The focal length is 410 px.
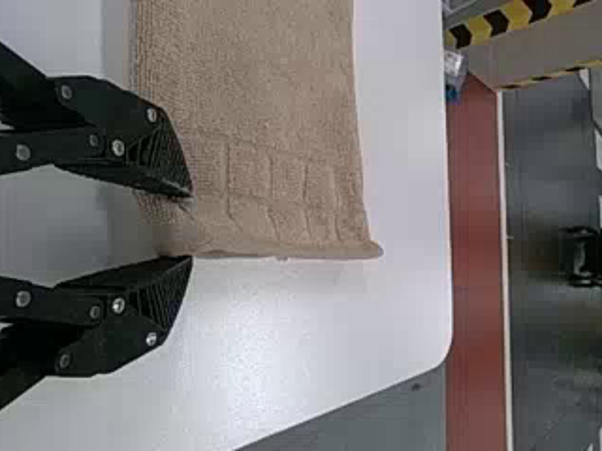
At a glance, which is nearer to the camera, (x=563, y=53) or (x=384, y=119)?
(x=384, y=119)

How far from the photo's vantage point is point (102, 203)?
0.639 feet

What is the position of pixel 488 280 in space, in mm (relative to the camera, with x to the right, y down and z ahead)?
(1200, 355, 2527)

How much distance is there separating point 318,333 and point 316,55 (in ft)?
0.63

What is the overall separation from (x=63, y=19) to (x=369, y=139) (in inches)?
8.54

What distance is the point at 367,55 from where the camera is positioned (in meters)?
0.33

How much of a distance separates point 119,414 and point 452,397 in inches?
89.35

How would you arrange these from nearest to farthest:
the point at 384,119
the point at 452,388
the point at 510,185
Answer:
the point at 384,119, the point at 452,388, the point at 510,185

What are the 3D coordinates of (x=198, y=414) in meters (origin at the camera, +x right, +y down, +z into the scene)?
(-0.053, 0.099, 0.218)

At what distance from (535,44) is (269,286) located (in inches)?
95.78

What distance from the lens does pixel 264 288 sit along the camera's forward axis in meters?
0.25

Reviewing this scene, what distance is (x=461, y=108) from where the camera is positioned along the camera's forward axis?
7.750 feet

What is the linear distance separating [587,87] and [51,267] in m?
6.82

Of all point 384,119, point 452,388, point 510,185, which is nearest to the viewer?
point 384,119

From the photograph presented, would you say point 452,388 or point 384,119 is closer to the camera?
point 384,119

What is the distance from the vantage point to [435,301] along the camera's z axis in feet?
1.27

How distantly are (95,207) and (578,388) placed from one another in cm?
519.1

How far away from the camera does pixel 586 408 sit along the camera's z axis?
4215mm

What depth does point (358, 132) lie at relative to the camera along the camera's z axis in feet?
1.00

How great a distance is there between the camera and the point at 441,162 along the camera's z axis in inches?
16.18

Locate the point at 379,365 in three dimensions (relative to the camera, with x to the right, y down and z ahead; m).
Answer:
(0.063, 0.112, 0.322)

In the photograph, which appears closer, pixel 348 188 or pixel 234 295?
pixel 234 295

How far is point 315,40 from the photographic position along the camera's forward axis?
281 millimetres
